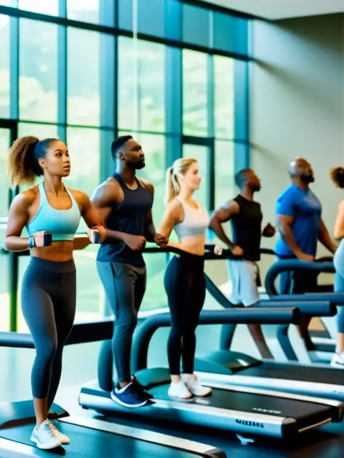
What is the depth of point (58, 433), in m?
4.043
